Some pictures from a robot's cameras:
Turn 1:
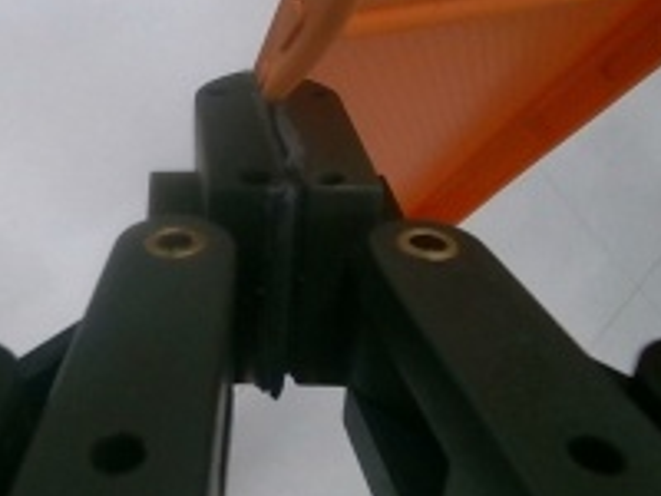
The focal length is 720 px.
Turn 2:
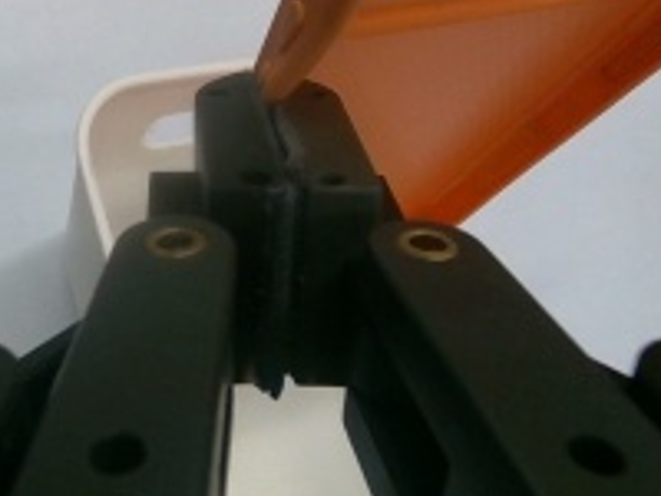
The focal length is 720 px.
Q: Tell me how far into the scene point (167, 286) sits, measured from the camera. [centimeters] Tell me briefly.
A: From the viewpoint of this photo, point (167, 286) is 7.3 centimeters away.
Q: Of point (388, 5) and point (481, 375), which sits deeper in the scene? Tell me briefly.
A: Comparing how far point (388, 5) and point (481, 375) are from the camera, the farther is point (388, 5).
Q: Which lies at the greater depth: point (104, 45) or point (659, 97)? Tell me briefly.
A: Comparing point (659, 97) and point (104, 45), the more distant object is point (659, 97).
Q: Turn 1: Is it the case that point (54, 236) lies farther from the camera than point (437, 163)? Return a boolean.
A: true
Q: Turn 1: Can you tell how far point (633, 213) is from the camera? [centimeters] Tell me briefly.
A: The distance from the camera to point (633, 213) is 43.3 centimeters.
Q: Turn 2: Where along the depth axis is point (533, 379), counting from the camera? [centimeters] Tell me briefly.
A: Point (533, 379) lies at roughly 6.6 centimeters from the camera.
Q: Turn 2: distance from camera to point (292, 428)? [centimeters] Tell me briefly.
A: Along the camera's viewing axis, point (292, 428) is 26.9 centimeters out.
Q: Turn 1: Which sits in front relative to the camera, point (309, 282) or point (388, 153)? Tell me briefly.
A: In the depth comparison of point (309, 282) and point (388, 153), the closer one is point (309, 282).
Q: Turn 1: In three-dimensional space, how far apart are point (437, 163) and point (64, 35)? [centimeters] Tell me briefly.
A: The real-world distance between point (437, 163) and point (64, 35) is approximately 19.4 centimeters.
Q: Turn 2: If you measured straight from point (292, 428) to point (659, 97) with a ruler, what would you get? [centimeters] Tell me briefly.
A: In the real scene, point (292, 428) and point (659, 97) are separated by 27.7 centimeters, point to point.
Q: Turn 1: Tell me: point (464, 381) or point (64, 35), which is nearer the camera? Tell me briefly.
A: In the depth comparison of point (464, 381) and point (64, 35), the closer one is point (464, 381).
